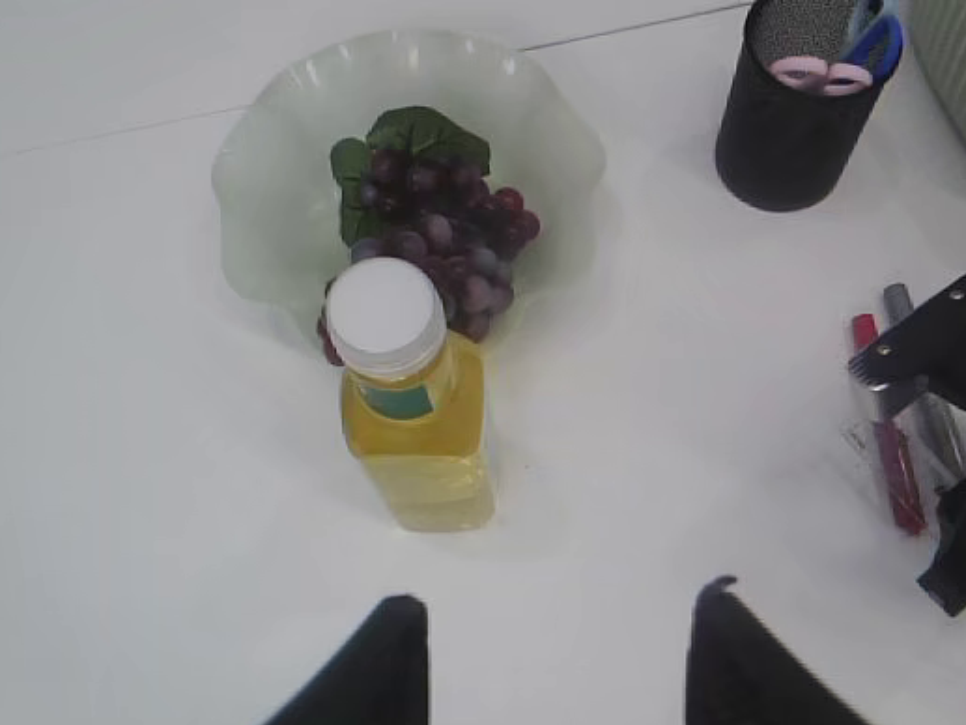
**Question:** In this image, which way should the gripper move vertically to get farther from the scissors @ (830,62)? Answer up or down.
**Answer:** down

**Question:** The gripper stays where it is. In which sideways direction in the picture should the bottle @ (411,400) be moved to line up with it?
**Answer:** right

**Question:** From the camera's view, compared with the bottle @ (411,400), is the scissors @ (830,62) right or left?
**Answer:** right

